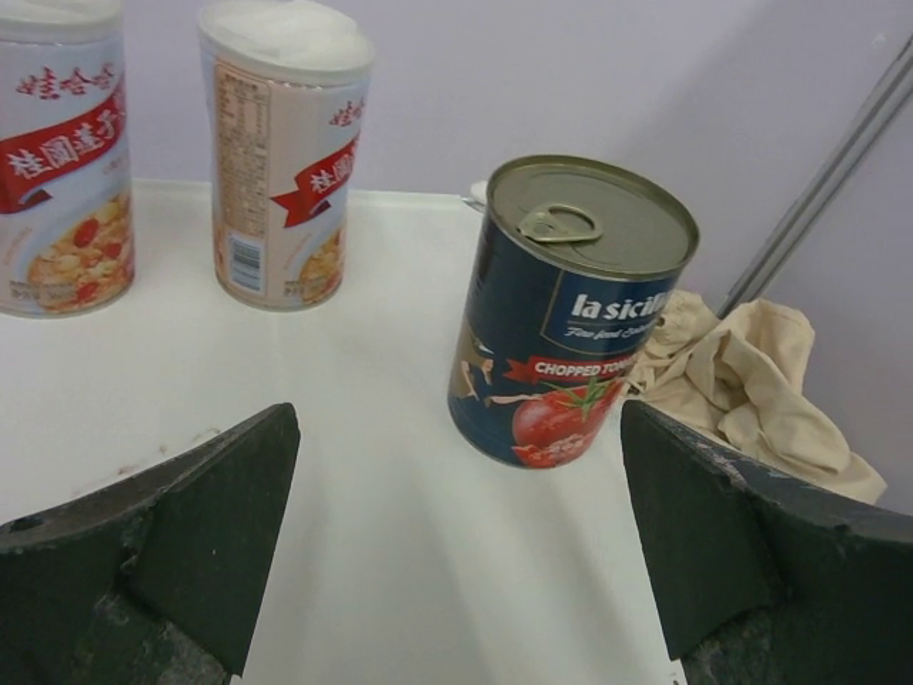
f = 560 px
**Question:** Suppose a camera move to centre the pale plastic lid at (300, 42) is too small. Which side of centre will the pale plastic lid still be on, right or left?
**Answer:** Left.

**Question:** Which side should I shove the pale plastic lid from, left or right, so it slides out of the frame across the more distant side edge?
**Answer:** Left.

